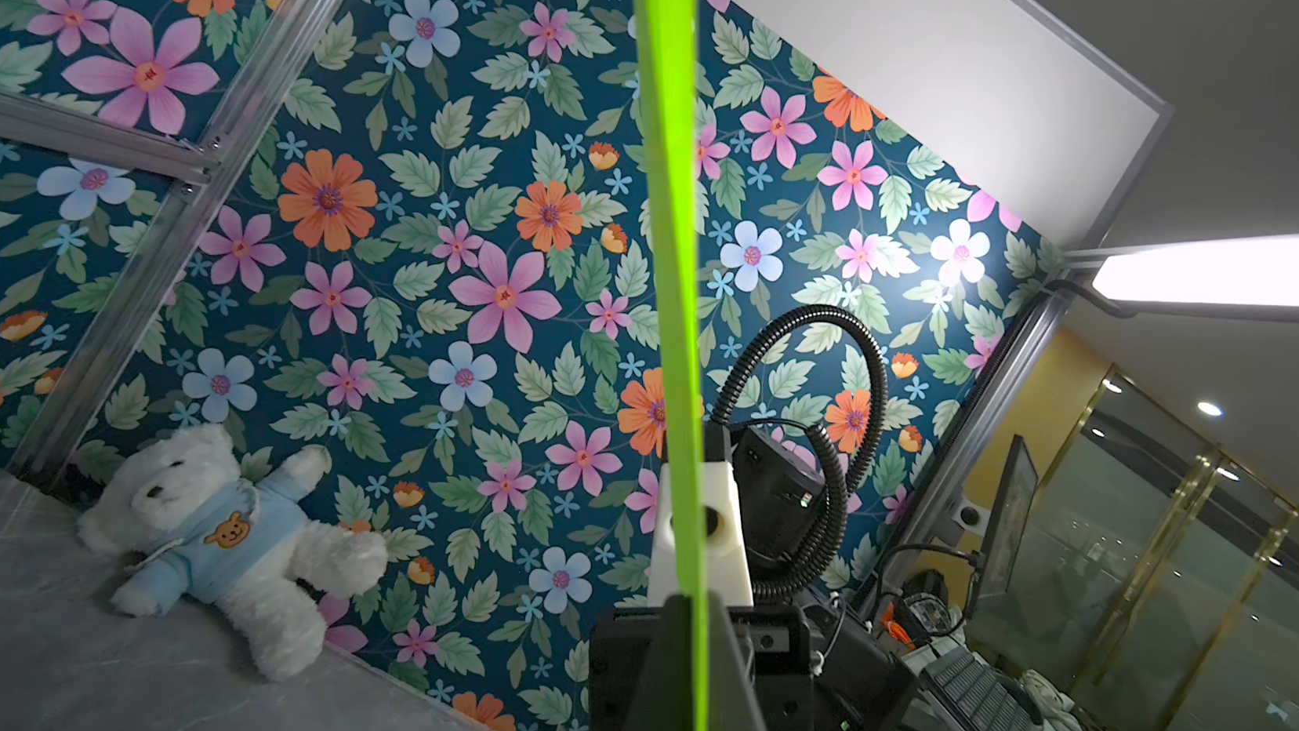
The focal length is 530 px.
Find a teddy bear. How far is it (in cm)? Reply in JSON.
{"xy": [226, 538], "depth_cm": 60.7}
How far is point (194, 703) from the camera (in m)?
0.524
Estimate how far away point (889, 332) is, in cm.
75.2
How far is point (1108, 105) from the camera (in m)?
0.774
